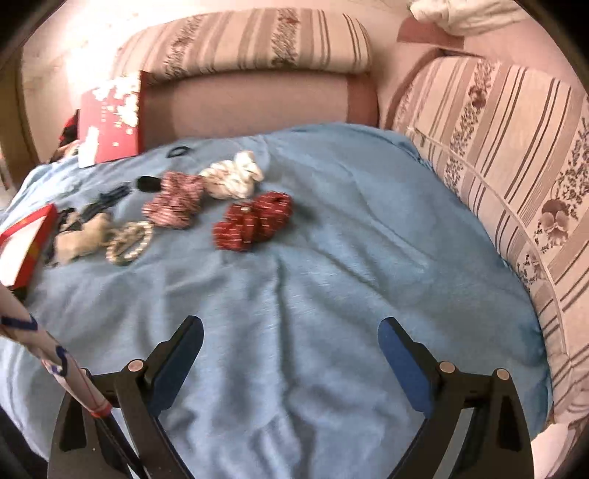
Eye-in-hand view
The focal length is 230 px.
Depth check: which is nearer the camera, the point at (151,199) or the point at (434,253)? the point at (434,253)
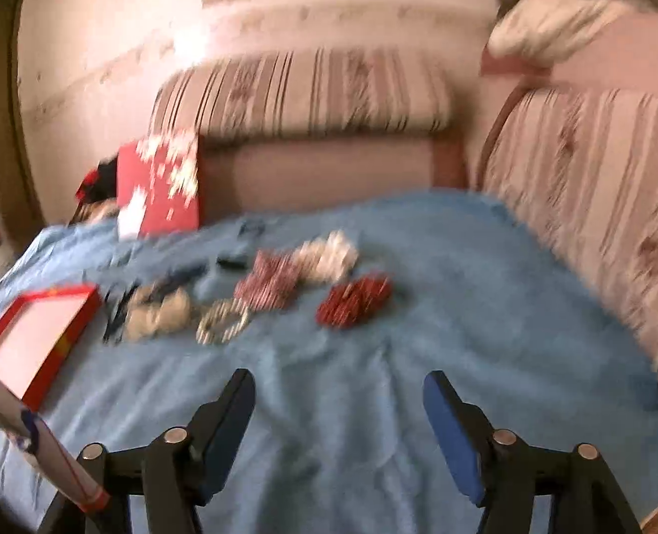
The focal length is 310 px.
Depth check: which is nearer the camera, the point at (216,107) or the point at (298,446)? the point at (298,446)
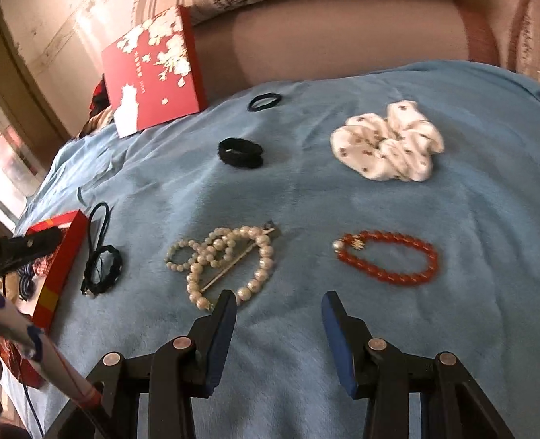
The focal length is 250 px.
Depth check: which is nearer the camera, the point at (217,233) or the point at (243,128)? the point at (217,233)
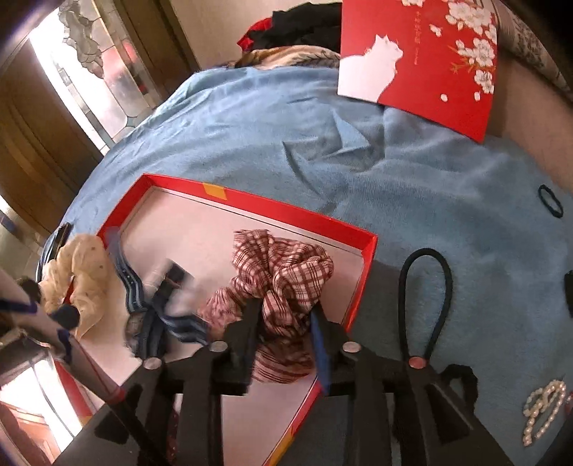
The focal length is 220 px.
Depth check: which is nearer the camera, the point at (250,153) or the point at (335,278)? the point at (335,278)
